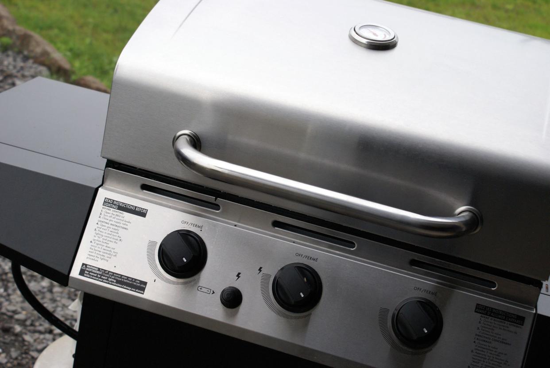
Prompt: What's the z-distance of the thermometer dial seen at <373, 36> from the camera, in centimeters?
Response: 96.3 cm

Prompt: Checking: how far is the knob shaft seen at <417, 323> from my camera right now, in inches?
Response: 34.9 in

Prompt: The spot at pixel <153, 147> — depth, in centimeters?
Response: 93.2 cm

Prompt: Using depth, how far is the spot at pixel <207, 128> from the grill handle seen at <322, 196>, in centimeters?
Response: 16.1 cm

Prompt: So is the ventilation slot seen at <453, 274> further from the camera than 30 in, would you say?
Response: Yes

